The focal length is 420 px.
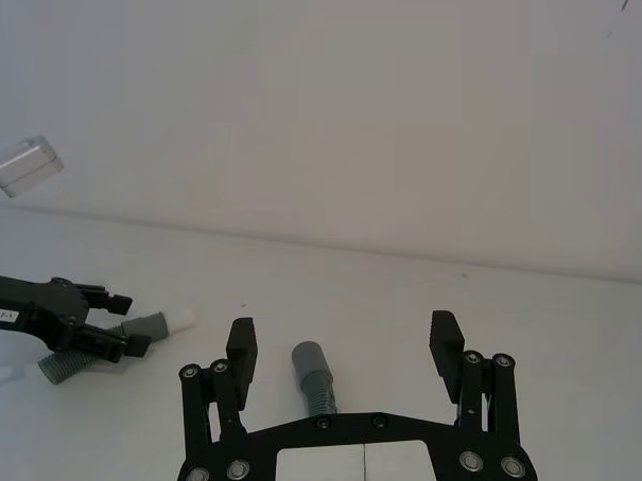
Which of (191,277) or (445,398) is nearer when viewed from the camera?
(445,398)

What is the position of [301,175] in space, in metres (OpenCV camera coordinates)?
(-0.023, -0.080, 0.516)

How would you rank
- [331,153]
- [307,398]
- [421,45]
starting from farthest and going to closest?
1. [331,153]
2. [421,45]
3. [307,398]

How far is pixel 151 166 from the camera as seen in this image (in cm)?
56.3

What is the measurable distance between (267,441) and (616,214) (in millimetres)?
484

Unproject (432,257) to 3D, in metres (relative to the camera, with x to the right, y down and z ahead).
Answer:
(0.140, 0.022, 0.526)

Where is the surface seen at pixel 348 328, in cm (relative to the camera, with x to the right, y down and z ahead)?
(2.8, 8.9, 41.9)

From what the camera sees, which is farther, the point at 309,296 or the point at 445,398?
the point at 309,296

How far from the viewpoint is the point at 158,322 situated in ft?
1.31

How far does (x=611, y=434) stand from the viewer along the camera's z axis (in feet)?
1.04

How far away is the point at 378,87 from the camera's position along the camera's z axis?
0.44m

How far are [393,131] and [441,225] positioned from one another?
12.9 cm

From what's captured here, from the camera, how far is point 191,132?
52.0 centimetres

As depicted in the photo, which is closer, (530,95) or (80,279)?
(530,95)

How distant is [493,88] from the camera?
41.2cm

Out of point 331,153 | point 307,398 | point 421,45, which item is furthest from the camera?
point 331,153

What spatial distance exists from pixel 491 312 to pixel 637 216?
192 millimetres

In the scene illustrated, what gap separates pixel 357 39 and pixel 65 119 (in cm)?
40.3

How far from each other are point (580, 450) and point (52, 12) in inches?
26.48

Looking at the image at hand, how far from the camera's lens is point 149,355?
0.39m

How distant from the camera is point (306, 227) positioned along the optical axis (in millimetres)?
557

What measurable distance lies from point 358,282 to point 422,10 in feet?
0.93

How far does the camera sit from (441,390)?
13.93 inches
